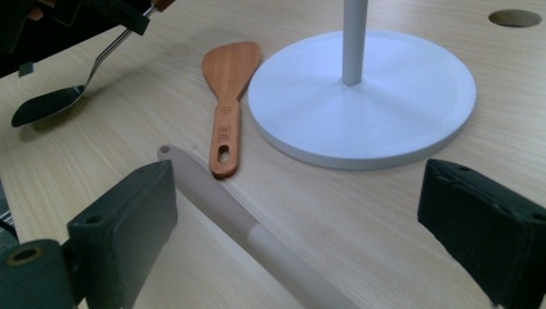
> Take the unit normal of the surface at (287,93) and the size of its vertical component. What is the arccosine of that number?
1°
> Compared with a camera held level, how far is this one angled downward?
47°
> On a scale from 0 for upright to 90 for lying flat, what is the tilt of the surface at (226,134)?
89°
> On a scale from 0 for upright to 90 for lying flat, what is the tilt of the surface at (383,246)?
90°
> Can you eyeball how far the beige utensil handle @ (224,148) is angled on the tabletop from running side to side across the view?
88°
